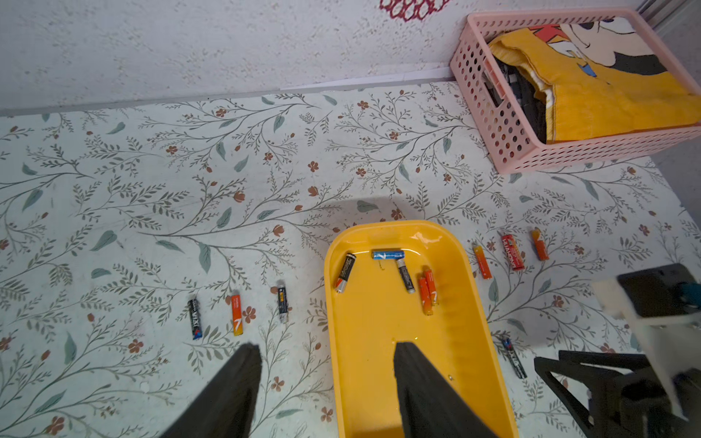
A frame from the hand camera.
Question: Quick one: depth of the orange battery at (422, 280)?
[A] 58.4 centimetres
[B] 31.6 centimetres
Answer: [B] 31.6 centimetres

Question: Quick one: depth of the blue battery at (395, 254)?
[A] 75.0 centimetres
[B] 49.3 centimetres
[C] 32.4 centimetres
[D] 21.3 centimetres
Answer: [C] 32.4 centimetres

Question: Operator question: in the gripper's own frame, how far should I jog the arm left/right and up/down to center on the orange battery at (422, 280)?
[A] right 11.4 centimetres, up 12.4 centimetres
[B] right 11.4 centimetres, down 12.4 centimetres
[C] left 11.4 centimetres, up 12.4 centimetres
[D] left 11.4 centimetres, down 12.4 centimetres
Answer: [B] right 11.4 centimetres, down 12.4 centimetres

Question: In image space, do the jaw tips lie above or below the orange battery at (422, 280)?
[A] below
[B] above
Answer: [A] below

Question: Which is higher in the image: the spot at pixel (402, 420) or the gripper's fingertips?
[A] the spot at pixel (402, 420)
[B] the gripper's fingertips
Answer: [B] the gripper's fingertips

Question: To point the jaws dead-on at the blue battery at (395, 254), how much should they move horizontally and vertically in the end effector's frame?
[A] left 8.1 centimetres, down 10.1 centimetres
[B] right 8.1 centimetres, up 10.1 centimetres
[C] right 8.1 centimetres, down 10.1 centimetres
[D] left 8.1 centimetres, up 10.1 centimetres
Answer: [C] right 8.1 centimetres, down 10.1 centimetres

